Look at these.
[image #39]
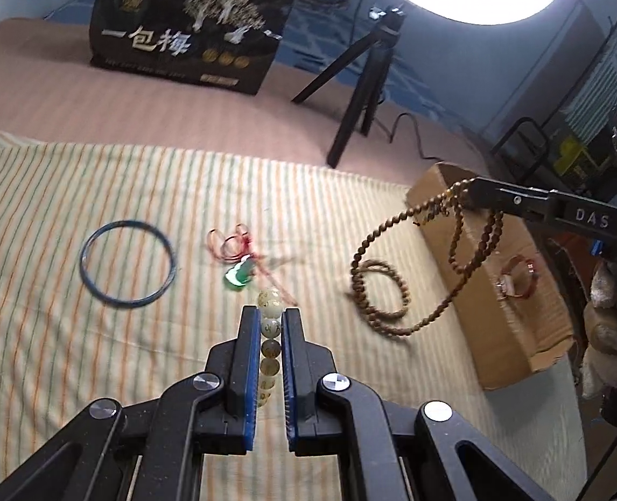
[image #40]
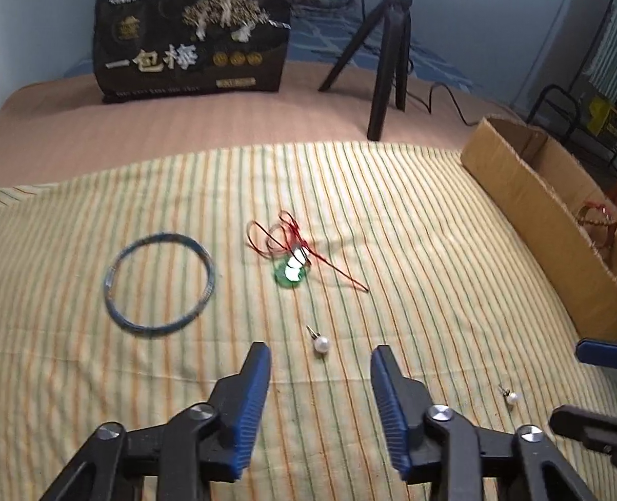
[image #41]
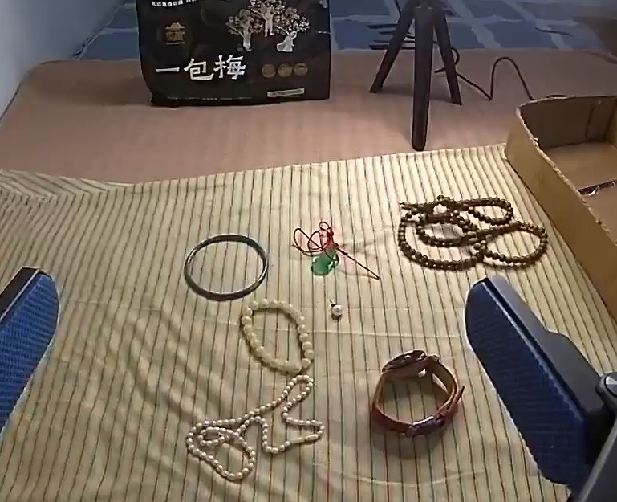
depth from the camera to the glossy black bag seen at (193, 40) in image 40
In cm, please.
approx. 28.5cm
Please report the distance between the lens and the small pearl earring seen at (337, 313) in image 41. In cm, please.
approx. 38.2cm
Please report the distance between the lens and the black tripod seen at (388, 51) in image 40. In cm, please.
approx. 27.9cm
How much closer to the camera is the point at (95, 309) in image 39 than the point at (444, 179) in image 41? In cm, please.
31.1cm
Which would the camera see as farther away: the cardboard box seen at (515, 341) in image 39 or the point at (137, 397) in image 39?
the cardboard box seen at (515, 341) in image 39
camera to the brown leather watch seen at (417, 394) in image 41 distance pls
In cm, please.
approx. 33.6cm
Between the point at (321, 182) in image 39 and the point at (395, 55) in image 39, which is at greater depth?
the point at (395, 55) in image 39
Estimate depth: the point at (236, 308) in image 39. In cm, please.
approx. 22.8cm
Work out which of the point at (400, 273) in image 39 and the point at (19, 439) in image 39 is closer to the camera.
the point at (19, 439) in image 39
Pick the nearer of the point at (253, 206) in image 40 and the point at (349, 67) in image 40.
the point at (253, 206) in image 40
